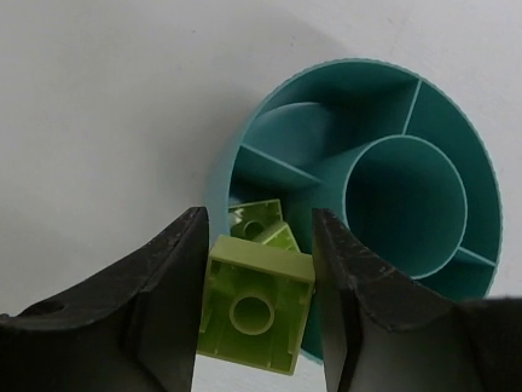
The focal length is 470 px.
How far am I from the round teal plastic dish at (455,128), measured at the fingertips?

154 mm

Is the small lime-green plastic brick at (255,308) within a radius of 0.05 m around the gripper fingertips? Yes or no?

yes

